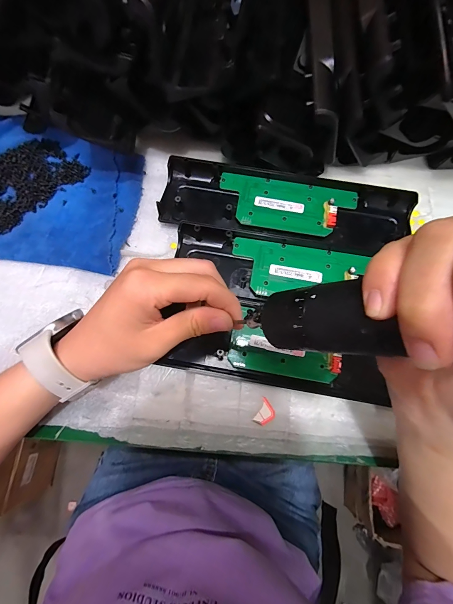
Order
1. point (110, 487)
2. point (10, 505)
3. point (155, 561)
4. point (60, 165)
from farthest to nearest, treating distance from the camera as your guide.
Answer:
point (10, 505)
point (110, 487)
point (60, 165)
point (155, 561)

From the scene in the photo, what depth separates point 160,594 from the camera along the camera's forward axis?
236 millimetres

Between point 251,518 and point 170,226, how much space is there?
33.7 cm

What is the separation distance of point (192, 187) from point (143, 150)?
7.9cm

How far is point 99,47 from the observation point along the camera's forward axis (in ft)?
0.840

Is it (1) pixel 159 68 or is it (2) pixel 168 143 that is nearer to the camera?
(1) pixel 159 68

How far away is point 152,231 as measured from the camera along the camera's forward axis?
12.10 inches

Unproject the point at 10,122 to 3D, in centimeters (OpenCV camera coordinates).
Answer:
(-23.5, -19.6, 33.0)

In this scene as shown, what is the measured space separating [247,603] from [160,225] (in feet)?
1.071

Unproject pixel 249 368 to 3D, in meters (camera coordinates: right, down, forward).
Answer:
(0.020, 0.058, 0.267)

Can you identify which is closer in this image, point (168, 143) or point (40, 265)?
point (40, 265)

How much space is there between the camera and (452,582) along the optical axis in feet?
0.701

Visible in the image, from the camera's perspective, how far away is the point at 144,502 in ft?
1.135

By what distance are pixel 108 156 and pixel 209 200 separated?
115mm

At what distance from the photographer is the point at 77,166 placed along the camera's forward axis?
319 millimetres

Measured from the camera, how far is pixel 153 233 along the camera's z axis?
307 millimetres

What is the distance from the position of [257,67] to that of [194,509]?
43.8 centimetres

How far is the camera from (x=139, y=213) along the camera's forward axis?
1.019 ft

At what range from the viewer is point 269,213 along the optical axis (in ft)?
0.992

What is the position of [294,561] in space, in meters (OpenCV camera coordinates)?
(0.072, 0.274, 0.320)

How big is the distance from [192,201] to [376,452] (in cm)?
28.9

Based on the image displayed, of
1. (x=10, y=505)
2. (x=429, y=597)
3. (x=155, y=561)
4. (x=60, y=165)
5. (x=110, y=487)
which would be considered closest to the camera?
(x=429, y=597)
